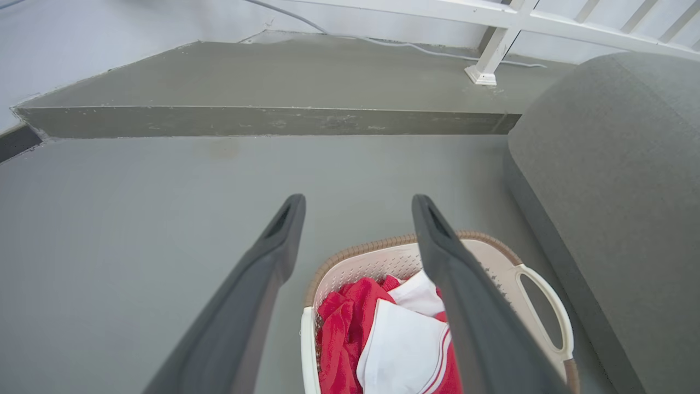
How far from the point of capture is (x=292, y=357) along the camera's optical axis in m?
0.365

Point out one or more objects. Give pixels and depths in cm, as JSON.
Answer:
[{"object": "low grey step", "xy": [262, 120], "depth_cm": 55.2}]

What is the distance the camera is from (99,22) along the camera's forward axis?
45.6 centimetres

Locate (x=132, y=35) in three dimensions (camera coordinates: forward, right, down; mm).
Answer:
(514, -433, -306)

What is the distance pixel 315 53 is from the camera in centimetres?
67.9

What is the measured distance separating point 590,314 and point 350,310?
14.65 inches

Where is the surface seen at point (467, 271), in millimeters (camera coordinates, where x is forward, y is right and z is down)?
(72, 32, 23)

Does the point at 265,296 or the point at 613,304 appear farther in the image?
the point at 613,304

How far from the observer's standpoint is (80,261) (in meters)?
0.384

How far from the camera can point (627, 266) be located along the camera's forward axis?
1.084 feet

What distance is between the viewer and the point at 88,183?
1.497ft

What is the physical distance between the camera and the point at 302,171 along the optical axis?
547 millimetres

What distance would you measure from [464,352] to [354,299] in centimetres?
29.9

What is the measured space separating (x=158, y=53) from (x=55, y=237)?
1.374 feet

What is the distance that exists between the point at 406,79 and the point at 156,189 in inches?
23.72

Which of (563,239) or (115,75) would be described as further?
(115,75)

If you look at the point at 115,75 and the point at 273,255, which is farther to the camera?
the point at 115,75

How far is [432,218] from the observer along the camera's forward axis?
0.092 metres
